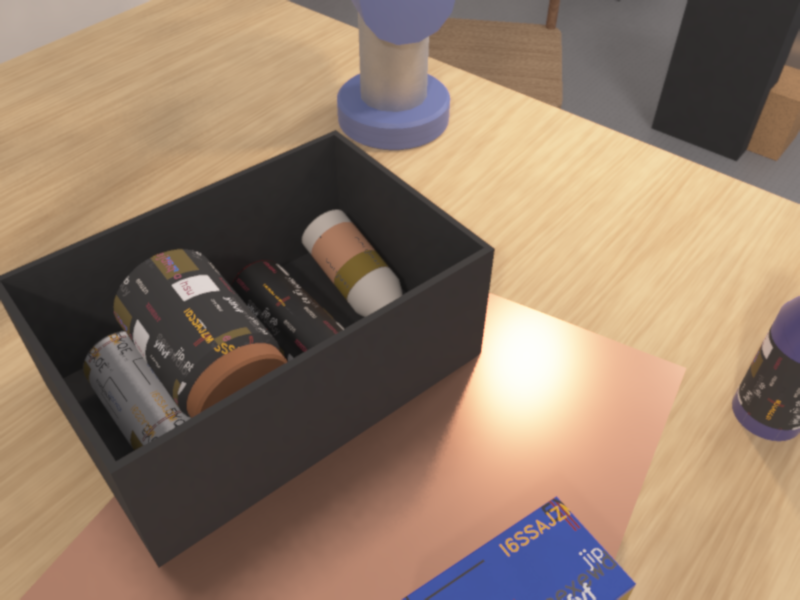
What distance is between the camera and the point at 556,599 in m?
0.425

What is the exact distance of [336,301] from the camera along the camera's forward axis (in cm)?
68.1

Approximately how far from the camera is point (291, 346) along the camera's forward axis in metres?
0.583

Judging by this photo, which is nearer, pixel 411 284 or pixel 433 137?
pixel 411 284

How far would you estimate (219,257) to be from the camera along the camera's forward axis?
0.654 m

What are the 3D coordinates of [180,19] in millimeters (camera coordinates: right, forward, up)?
(-311, 1069, 397)

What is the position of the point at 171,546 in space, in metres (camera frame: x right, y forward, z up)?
(-0.153, 0.505, -0.165)

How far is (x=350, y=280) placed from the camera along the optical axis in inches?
24.97

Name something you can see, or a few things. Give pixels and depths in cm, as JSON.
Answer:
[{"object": "jar", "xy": [193, 330], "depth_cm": 49.9}]

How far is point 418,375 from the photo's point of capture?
1.944 ft

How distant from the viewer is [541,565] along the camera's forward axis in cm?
43.9

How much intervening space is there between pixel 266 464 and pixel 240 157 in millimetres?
425

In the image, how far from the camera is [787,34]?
2.086 m

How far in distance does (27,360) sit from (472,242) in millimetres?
386

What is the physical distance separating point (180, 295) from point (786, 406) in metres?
0.442

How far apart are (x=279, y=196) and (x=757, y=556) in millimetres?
462

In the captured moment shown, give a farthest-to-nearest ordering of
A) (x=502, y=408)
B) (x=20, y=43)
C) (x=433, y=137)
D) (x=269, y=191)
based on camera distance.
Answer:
(x=20, y=43) > (x=433, y=137) > (x=269, y=191) > (x=502, y=408)
